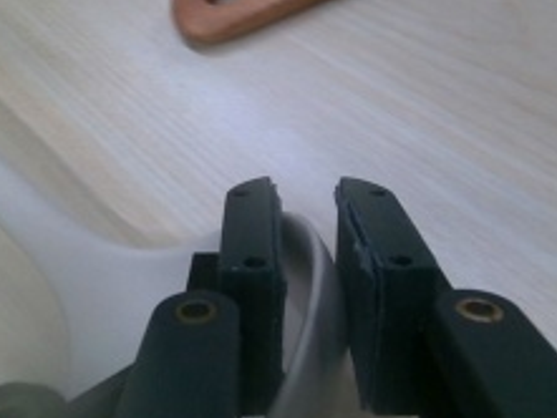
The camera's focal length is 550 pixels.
I need to know if the spot at pixel (404, 144) is closer than 6 centimetres to the camera. (yes/no)
Answer: No
I need to know if the spot at pixel (160, 227) is closer than 10 centimetres to the camera. (yes/no)
Answer: No
I need to know if the spot at pixel (351, 406) is closer than 5.9 centimetres to the camera. (yes/no)
Answer: No
I need to know if the spot at pixel (91, 207) is closer than 7 centimetres to the camera. (yes/no)
Answer: No
I need to know if the spot at pixel (487, 122) is closer than 6 centimetres to the camera. (yes/no)
Answer: No
I need to know if the spot at pixel (354, 16) is closer than 20 centimetres to the camera. (yes/no)
Answer: Yes
What's the camera depth reading for the spot at pixel (202, 318)? Tell me briefly.
Answer: 7.1 centimetres, roughly.
Distance from the spot at pixel (202, 318) to the spot at pixel (404, 144)? Tell me briefly.
Answer: My estimate is 8.6 centimetres.
